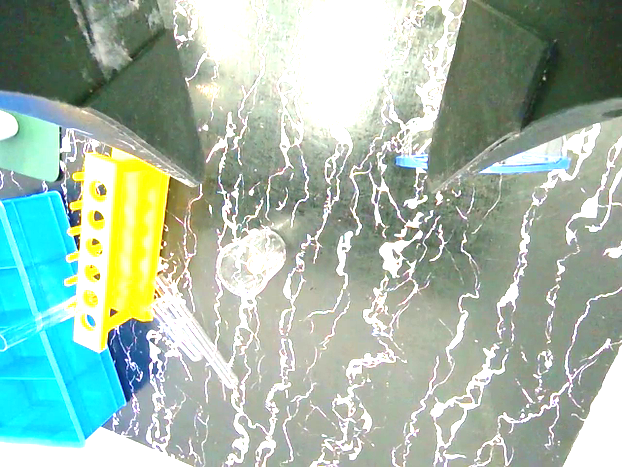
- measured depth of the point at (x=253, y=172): 432 millimeters
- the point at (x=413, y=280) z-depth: 411 millimeters
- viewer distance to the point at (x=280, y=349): 480 millimeters
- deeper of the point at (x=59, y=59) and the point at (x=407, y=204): The point at (x=407, y=204)
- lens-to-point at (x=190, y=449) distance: 571 millimeters
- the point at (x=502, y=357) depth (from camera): 404 millimeters
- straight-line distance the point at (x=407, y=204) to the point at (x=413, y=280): 84 millimeters
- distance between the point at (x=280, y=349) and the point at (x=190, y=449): 250 millimeters
